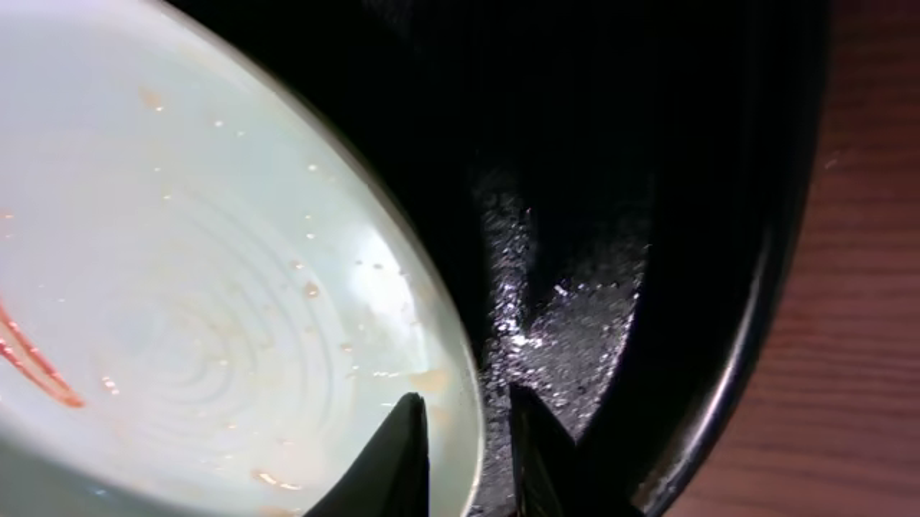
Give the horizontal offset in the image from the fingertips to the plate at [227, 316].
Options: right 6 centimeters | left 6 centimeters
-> left 6 centimeters
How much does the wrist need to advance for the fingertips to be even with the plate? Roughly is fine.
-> 3 centimeters
